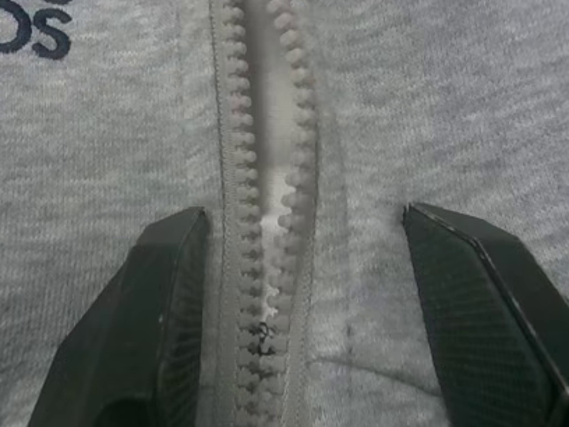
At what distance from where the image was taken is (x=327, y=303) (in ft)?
0.33

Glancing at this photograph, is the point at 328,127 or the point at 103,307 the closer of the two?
the point at 103,307

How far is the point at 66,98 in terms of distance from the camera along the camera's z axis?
0.335 ft

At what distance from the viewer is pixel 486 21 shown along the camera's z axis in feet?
0.38

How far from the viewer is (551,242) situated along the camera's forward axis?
0.10 meters

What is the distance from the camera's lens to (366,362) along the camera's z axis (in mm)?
95

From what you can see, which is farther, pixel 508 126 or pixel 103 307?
pixel 508 126

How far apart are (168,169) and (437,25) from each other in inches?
2.45

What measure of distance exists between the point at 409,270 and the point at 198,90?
5.2 cm

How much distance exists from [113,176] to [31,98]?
22 mm

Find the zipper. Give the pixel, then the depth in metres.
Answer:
(260, 201), 0.103 metres

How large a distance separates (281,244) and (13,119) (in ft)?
0.18

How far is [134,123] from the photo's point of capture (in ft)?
0.34

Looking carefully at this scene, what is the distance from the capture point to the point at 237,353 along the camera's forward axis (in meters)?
0.09

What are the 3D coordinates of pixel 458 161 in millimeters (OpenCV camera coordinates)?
(33, -10, 109)

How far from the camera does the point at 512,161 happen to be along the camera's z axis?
0.11 m

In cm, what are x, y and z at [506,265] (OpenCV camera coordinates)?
(2.9, 0.7, 7.5)
